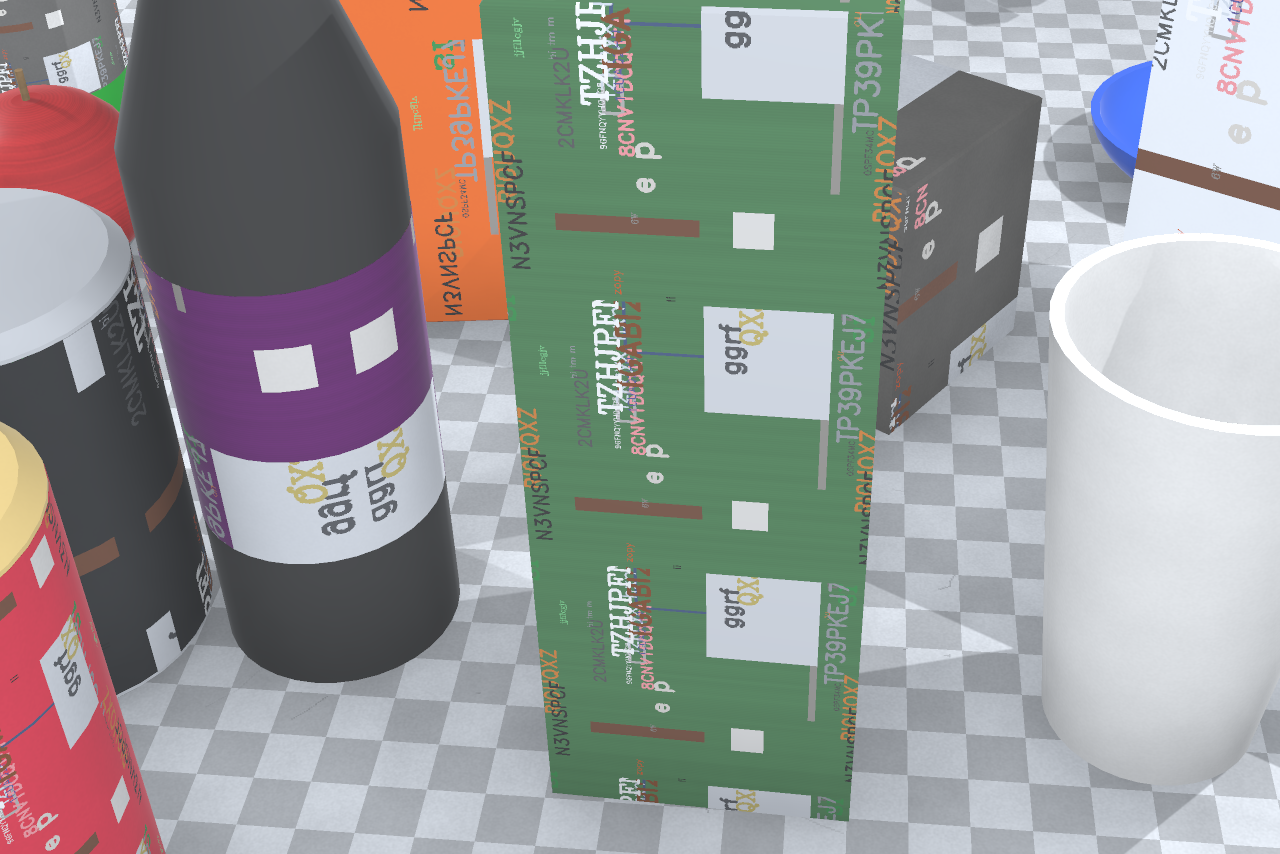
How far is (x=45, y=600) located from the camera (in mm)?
304

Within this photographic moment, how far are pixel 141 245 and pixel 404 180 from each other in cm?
5.7

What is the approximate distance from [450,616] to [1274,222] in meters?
0.241

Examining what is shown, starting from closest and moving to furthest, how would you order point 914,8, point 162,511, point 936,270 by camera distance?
point 162,511 < point 936,270 < point 914,8

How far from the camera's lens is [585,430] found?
1.087 feet

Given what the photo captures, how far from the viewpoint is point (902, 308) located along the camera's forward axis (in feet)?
1.556

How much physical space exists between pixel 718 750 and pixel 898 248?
152mm

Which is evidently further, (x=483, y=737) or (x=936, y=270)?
(x=936, y=270)

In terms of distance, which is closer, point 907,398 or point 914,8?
point 907,398

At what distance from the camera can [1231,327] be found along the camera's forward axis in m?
0.382

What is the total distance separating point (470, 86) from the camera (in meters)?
0.502

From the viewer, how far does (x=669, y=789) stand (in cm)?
39.2

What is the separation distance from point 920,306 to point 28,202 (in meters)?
0.235

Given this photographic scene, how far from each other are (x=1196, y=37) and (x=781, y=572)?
7.90 inches

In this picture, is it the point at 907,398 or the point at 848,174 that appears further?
the point at 907,398

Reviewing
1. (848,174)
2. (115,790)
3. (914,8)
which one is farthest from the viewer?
(914,8)

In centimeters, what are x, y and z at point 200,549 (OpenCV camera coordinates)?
(-11.1, 3.1, 43.9)

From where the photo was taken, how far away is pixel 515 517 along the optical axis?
1.566 feet

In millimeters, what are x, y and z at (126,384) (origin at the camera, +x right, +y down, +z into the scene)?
(-115, -10, 388)

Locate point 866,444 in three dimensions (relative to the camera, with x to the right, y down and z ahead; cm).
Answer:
(4.2, 0.3, 32.3)

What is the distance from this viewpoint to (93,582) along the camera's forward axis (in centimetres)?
40.1

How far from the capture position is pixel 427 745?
0.413 meters

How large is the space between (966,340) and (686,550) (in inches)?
7.75
